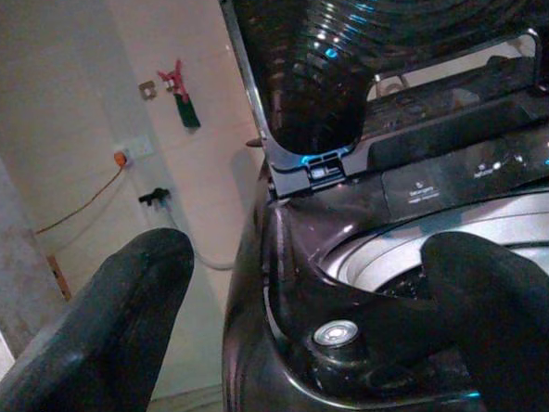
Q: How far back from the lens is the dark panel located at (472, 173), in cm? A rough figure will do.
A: 53
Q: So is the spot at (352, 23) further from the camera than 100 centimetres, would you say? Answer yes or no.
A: No.
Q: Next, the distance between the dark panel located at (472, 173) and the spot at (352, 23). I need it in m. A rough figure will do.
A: 0.26
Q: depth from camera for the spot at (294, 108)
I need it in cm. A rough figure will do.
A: 50
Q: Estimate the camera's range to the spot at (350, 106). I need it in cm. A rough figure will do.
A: 49
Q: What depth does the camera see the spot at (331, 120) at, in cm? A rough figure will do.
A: 50
